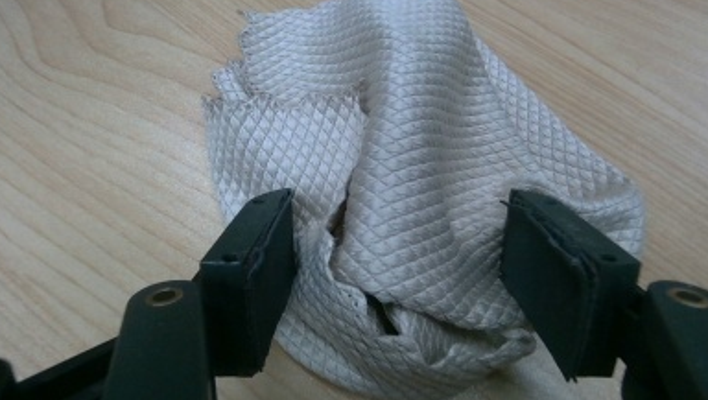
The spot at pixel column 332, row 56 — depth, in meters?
0.107 m

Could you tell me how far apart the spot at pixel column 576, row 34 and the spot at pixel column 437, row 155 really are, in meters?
0.100 m

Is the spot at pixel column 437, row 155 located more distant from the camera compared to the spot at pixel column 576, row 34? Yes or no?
no

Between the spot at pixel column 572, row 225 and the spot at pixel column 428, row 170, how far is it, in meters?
0.029 m

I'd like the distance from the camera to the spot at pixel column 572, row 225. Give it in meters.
0.070 m

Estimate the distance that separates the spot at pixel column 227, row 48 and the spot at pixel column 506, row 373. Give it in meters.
0.133 m

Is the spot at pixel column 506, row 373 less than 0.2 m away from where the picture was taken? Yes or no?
yes

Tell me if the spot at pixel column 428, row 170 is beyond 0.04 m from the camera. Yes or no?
yes

